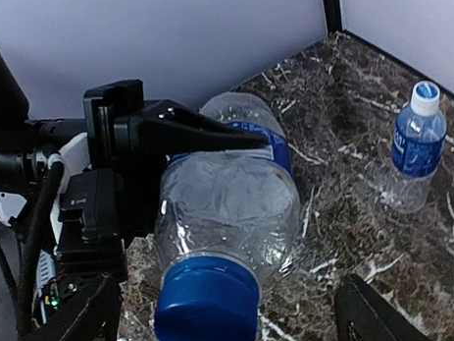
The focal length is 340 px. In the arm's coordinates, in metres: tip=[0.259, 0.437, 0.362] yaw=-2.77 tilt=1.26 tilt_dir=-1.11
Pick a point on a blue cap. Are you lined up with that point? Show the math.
Blue cap: pixel (205, 316)
Where the gripper would land, going straight down: (229, 294)
Gap right in the picture ~ -0.005 m
Gap up in the picture ~ -0.009 m
Picture right, in the arm's axes = (cos(yaw), sin(yaw)) = (cos(-2.77), sin(-2.77)) = (-0.932, -0.363)
Picture up, in the arm's axes = (-sin(yaw), cos(yaw)) = (0.363, -0.932)
Move = gap right * picture right + gap up * picture up = -0.005 * (-0.932, -0.363) + (-0.009) * (0.363, -0.932) = (0.001, 0.010) m
Goal = tip + move = (0.259, 0.437) + (0.001, 0.010) = (0.260, 0.447) m
Length of the move = sqrt(0.001**2 + 0.010**2) = 0.010 m
Lined up (within 0.02 m)? 0.010 < 0.02, so yes
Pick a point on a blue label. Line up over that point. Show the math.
Blue label: pixel (417, 159)
Where the gripper would land, going straight down: (229, 294)
Gap right in the picture ~ 0.164 m
Gap up in the picture ~ 0.186 m
Picture right, in the arm's axes = (cos(yaw), sin(yaw)) = (cos(-2.77), sin(-2.77)) = (-0.932, -0.363)
Picture up, in the arm's axes = (-sin(yaw), cos(yaw)) = (0.363, -0.932)
Move = gap right * picture right + gap up * picture up = 0.164 * (-0.932, -0.363) + 0.186 * (0.363, -0.932) = (-0.085, -0.233) m
Goal = tip + move = (0.259, 0.437) + (-0.085, -0.233) = (0.174, 0.204) m
Length of the move = sqrt((-0.085)**2 + (-0.233)**2) = 0.248 m
Lined up before moving (within 0.02 m)? 0.248 >= 0.02, so no
